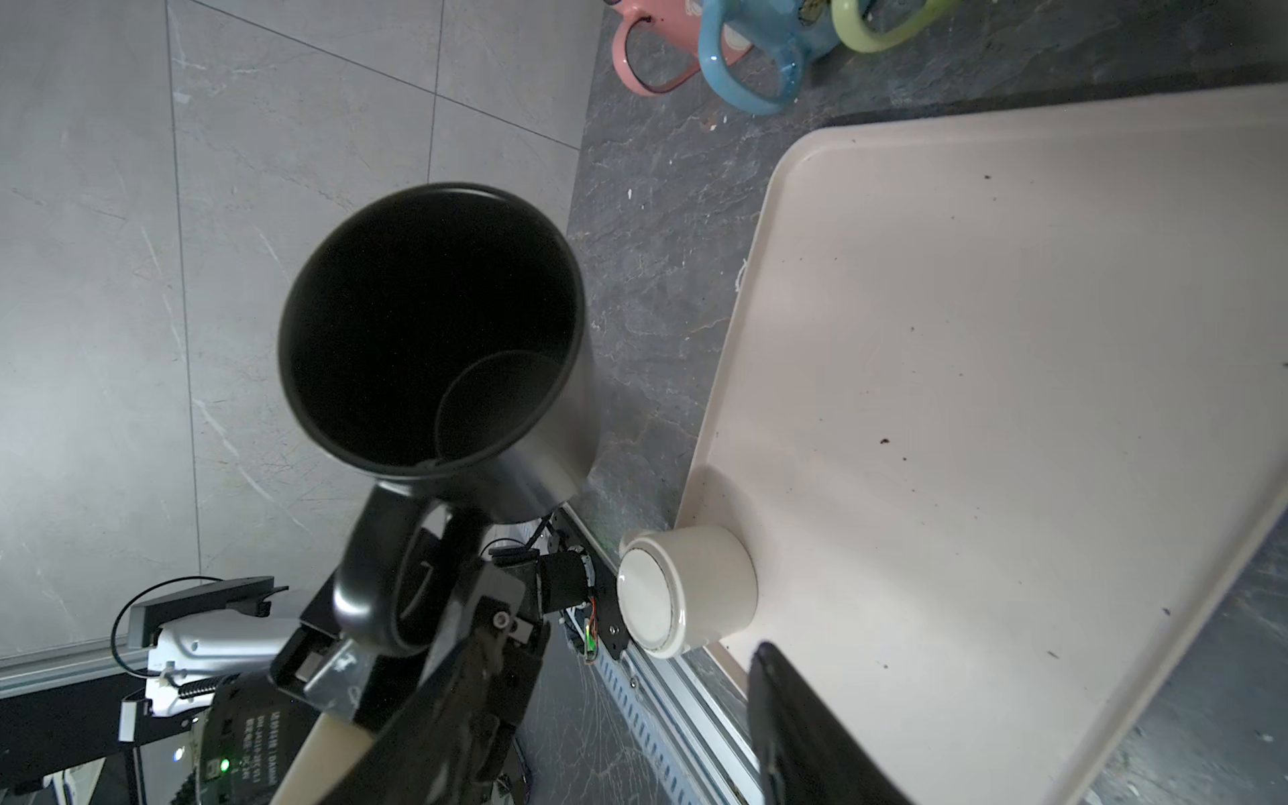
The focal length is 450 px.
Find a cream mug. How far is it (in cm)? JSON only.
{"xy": [686, 589], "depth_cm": 31.9}
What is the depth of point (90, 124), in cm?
44.7
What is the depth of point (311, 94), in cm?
52.2
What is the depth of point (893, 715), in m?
0.269
